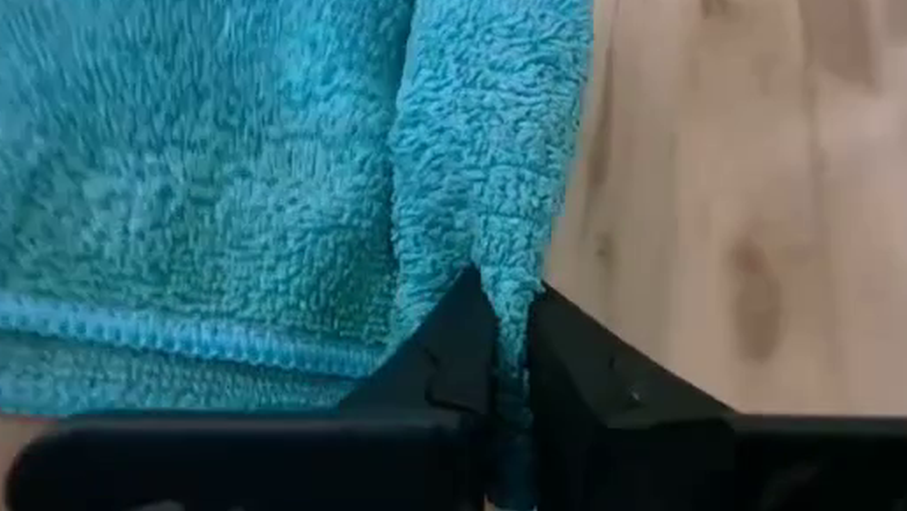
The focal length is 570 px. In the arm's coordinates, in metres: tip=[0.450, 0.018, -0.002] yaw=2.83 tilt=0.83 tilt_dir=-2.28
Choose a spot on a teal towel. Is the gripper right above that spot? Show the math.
Teal towel: at (488, 214)
Where the gripper would land: (497, 305)
Gap right in the picture: about -0.010 m
Gap up in the picture: about 0.011 m
Picture right, in the arm's axes = (cos(yaw), sin(yaw)) = (cos(2.83), sin(2.83)) = (-0.952, 0.307)
Picture up, in the arm's axes = (-sin(yaw), cos(yaw)) = (-0.307, -0.952)
Move = gap right * picture right + gap up * picture up = -0.010 * (-0.952, 0.307) + 0.011 * (-0.307, -0.952) = (0.006, -0.014) m
Goal = tip + move = (0.450, 0.018) + (0.006, -0.014) = (0.456, 0.004) m
Distance to move = sqrt(0.006^2 + (-0.014)^2) = 0.015 m
Lined up (within 0.02 m)? 0.015 < 0.02, so yes
